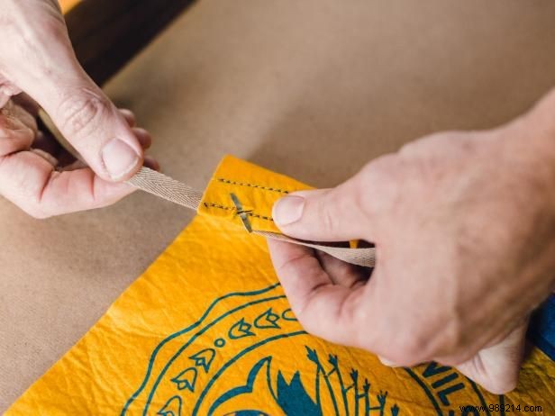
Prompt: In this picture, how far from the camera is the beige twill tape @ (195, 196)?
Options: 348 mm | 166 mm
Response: 348 mm

